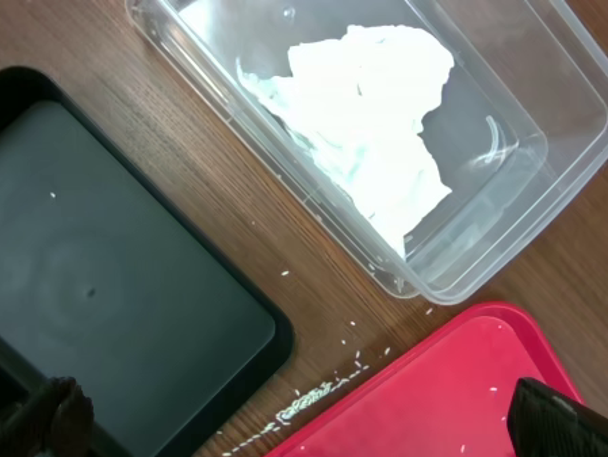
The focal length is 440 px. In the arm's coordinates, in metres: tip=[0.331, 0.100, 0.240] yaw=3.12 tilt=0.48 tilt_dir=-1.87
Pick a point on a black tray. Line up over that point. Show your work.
Black tray: at (45, 273)
Going straight down, the gripper lands at: (254, 289)
Gap right in the picture ≈ -0.152 m
Gap up in the picture ≈ 0.013 m
Picture right, in the arm's axes = (cos(yaw), sin(yaw)) = (cos(3.12), sin(3.12)) = (-1.000, 0.022)
Picture up, in the arm's axes = (-sin(yaw), cos(yaw)) = (-0.022, -1.000)
Move = gap right × picture right + gap up × picture up = -0.152 × (-1.000, 0.022) + 0.013 × (-0.022, -1.000) = (0.152, -0.016) m
Target = tip + move = (0.331, 0.100) + (0.152, -0.016) = (0.483, 0.084) m
Distance to move = √(0.152² + (-0.016)²) = 0.153 m
Lined up before the move (within 0.02 m)? 0.153 ≥ 0.02, so no
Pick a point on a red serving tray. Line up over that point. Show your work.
Red serving tray: at (412, 433)
Going straight down, the gripper lands at: (254, 289)
Gap right in the picture ≈ 0.131 m
Gap up in the picture ≈ -0.119 m
Picture right, in the arm's axes = (cos(yaw), sin(yaw)) = (cos(3.12), sin(3.12)) = (-1.000, 0.022)
Picture up, in the arm's axes = (-sin(yaw), cos(yaw)) = (-0.022, -1.000)
Move = gap right × picture right + gap up × picture up = 0.131 × (-1.000, 0.022) + (-0.119) × (-0.022, -1.000) = (-0.128, 0.122) m
Target = tip + move = (0.331, 0.100) + (-0.128, 0.122) = (0.203, 0.222) m
Distance to move = √((-0.128)² + 0.122²) = 0.177 m
Lined up before the move (within 0.02 m)? 0.177 ≥ 0.02, so no
